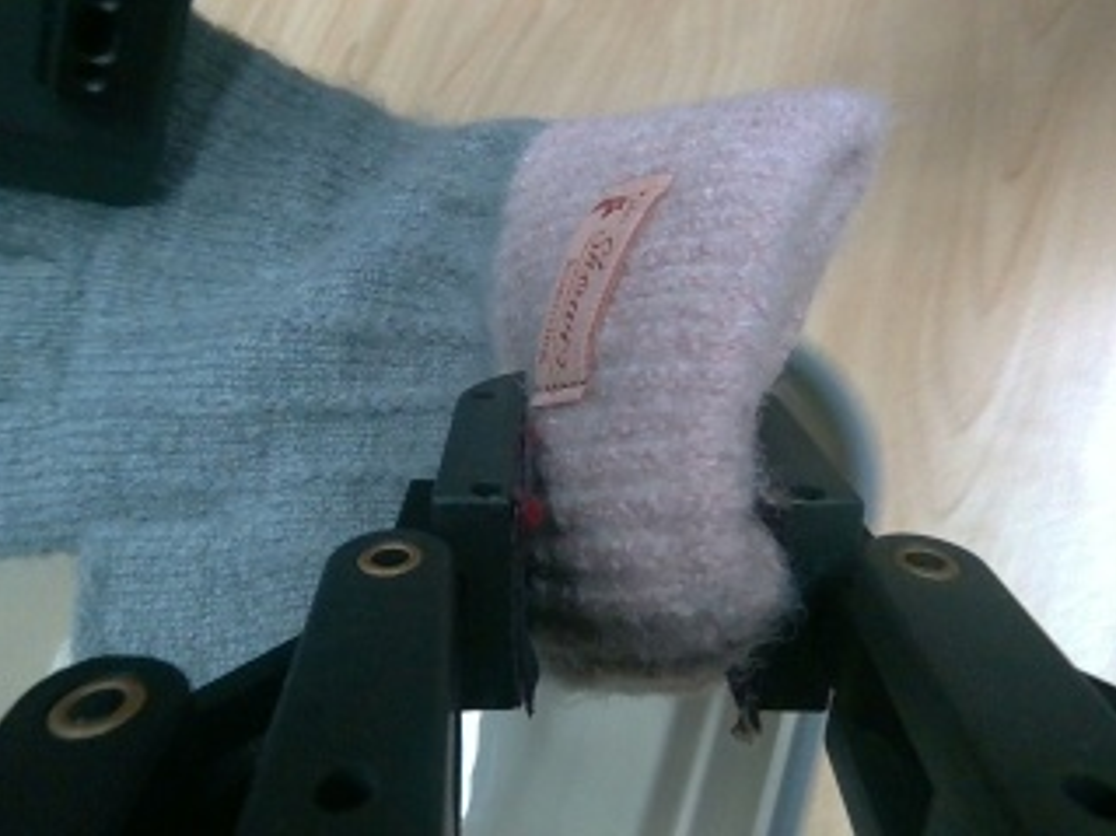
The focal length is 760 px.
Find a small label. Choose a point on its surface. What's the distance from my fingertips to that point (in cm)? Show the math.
Where the fingertips would meet: pixel (607, 467), depth ≈ 11.4 cm
Small label: pixel (606, 232), depth ≈ 9.9 cm
Ahead = object depth − fingertip depth = 9.9 − 11.4 = -1.5 cm
Right of the fingertips ≈ -0.1 cm
Down from the fingertips ≈ -3.2 cm
Distance = √(ahead² + right² + down²) = √((-1.5)² + (-0.1)² + (-3.2)²) = 3.5 cm
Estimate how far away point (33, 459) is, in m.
0.114
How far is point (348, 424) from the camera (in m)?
0.115
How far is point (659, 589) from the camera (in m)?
0.080
